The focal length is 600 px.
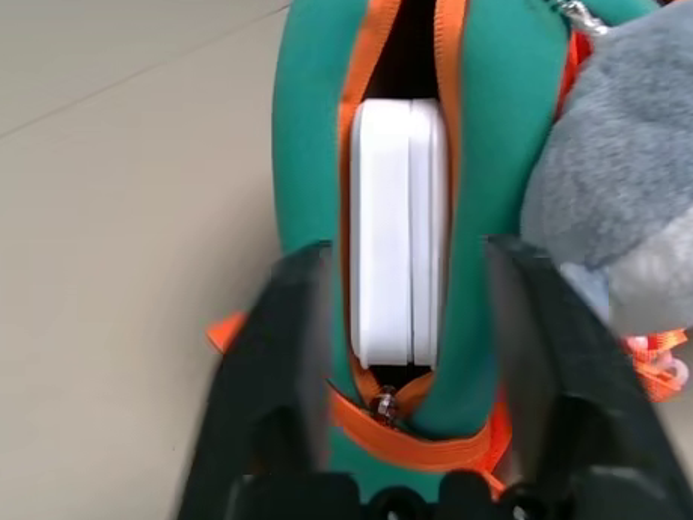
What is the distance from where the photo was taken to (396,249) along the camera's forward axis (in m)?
0.178

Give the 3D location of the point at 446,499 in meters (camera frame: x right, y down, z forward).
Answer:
(0.011, 0.025, 0.064)

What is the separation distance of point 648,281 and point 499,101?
0.061 metres

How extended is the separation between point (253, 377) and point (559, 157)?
0.308 ft

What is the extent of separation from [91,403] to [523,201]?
0.248m

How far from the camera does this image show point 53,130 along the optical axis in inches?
18.80

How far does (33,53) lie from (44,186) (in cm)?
22.0

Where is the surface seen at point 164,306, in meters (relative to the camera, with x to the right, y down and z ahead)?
(-0.109, 0.028, 0.364)

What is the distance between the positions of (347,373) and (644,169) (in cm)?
11.0

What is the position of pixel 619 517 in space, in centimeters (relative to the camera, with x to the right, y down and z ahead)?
(2.8, 2.6, 6.0)

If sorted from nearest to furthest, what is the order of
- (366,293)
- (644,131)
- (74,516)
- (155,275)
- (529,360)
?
1. (529,360)
2. (644,131)
3. (366,293)
4. (74,516)
5. (155,275)

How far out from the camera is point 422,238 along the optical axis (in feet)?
0.580

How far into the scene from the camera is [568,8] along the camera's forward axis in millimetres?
155

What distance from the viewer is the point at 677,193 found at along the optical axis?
0.119m

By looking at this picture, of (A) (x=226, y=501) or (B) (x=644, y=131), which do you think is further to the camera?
(B) (x=644, y=131)

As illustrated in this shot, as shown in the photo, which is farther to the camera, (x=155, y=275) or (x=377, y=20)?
(x=155, y=275)

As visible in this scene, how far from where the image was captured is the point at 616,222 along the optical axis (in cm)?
12.4

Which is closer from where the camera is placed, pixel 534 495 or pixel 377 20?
pixel 534 495

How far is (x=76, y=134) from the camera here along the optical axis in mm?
478

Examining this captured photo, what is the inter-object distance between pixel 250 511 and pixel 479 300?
118 millimetres

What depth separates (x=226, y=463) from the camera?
73 millimetres

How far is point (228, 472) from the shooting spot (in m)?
0.071

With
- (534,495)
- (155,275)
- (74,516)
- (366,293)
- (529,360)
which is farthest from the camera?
(155,275)
